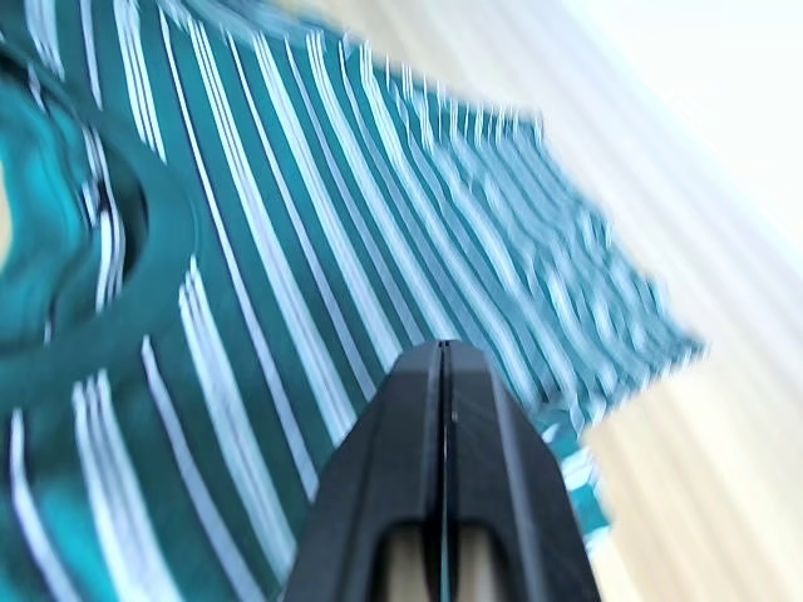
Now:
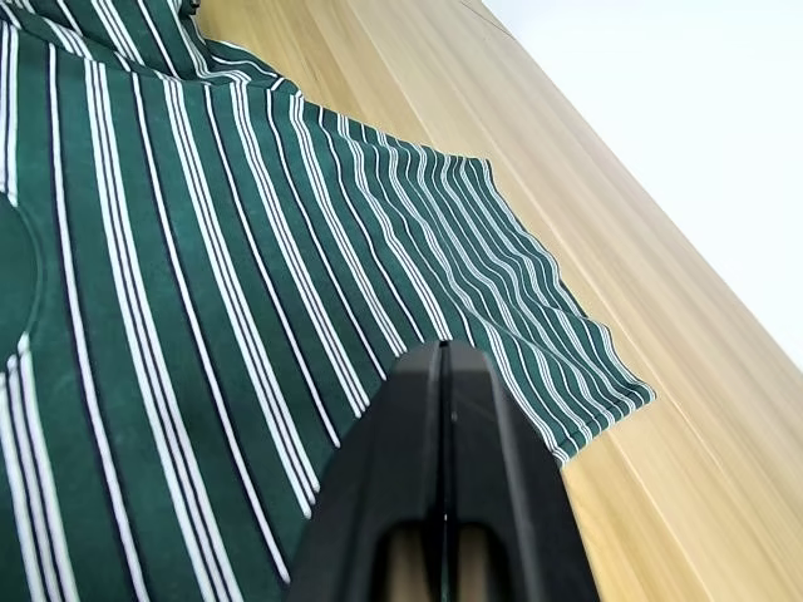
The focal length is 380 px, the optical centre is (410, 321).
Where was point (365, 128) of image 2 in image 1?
[427, 87]
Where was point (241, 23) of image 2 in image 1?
out of view
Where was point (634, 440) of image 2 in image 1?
[690, 390]
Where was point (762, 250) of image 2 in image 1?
out of view
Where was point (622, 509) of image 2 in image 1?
[679, 448]
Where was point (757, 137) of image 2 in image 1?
out of view
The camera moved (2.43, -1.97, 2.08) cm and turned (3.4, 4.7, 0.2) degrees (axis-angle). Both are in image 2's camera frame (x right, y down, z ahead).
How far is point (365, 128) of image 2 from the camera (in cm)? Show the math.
In image 1: (427, 87)
Lens distortion: small
Without the rotation = (427, 87) rotated by (-3.4, -4.7, -0.2) degrees = (395, 117)
Shift in x = 395 - 365 = 30 px
Pixels from centre = 395 - 410 = -15 px
Depth = (focal length * move right - pixels from centre * move ahead) / shift = (380 * 2.43 - (-15) * 2.08) / 30 = (923.4 - (-31.2)) / 30 = 954.6 / 30 = 31.8 cm
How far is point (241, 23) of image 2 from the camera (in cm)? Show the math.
In image 1: out of view, so can't triangulate
Depth ≈ 31.9 cm
